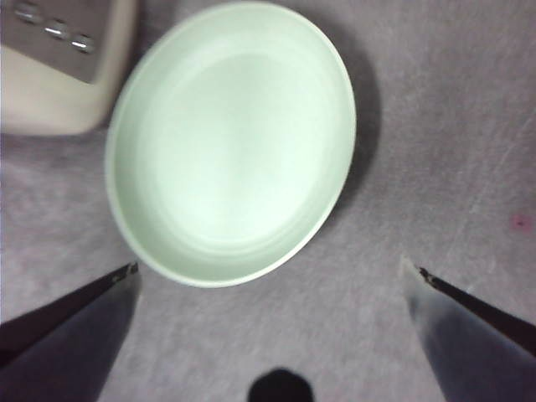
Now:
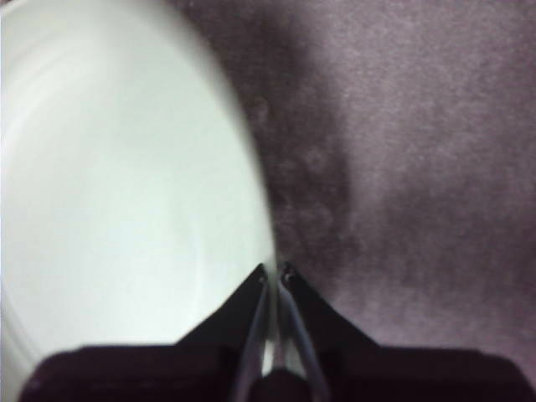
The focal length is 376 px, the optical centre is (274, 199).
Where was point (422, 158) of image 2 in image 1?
[397, 102]
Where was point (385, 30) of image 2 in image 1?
[376, 32]
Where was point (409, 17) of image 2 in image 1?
[389, 25]
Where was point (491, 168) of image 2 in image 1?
[434, 105]
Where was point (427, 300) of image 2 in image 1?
[401, 179]
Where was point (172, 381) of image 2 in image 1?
on the gripper
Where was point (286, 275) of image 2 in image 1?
on the gripper
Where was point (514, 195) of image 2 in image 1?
[446, 118]
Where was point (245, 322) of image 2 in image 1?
on the gripper
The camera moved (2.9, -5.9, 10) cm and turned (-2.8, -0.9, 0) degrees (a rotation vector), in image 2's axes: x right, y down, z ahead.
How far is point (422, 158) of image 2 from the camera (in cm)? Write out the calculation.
In image 1: (397, 102)
Lens distortion: small
Without the rotation = (397, 102) rotated by (2.8, 0.9, 0) degrees = (405, 82)
Parallax in y = 82 - 158 = -76 px
Pixels from centre = 82 - 199 = -117 px
Depth = (focal length * move down - pixels from centre * move ahead) / parallax = (376 * (-5.9) - (-117) * 10) / (-76) = (-2218.4 - (-1170)) / (-76) = -1048.4 / (-76) = 13.8 cm
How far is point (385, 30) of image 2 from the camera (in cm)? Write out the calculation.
In image 1: (376, 32)
Lens distortion: small
Without the rotation = (376, 32) rotated by (2.8, 0.9, 0) degrees = (385, 9)
Parallax in y = 9 - 30 = -21 px
Pixels from centre = 9 - 199 = -190 px
Depth = (focal length * move down - pixels from centre * move ahead) / parallax = (376 * (-5.9) - (-190) * 10) / (-21) = (-2218.4 - (-1900)) / (-21) = -318.4 / (-21) = 15.2 cm
